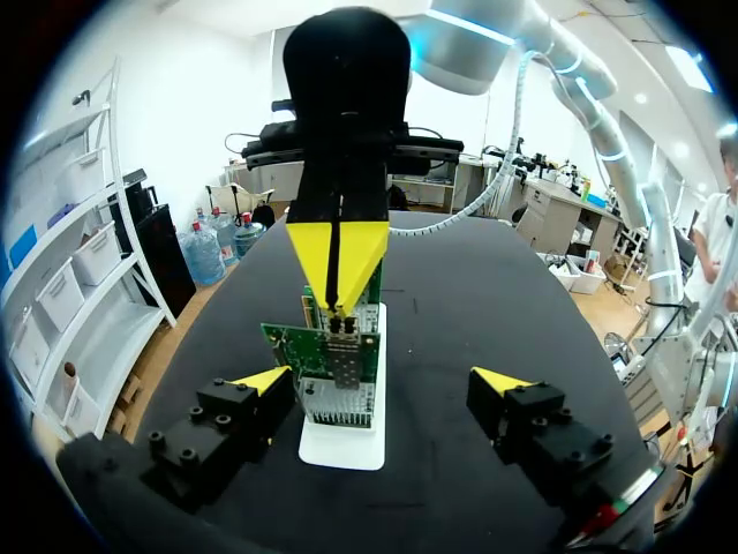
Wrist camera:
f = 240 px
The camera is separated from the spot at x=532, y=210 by 168.6cm.
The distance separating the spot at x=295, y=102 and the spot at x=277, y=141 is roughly 2.8cm.
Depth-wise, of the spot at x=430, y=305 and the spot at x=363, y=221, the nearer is the spot at x=363, y=221.
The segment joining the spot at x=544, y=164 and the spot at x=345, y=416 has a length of 229.1cm.
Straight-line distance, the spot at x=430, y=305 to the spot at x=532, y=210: 189.2cm.
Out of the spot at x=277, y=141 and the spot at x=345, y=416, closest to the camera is the spot at x=277, y=141.
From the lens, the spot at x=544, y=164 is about 155.1cm away.
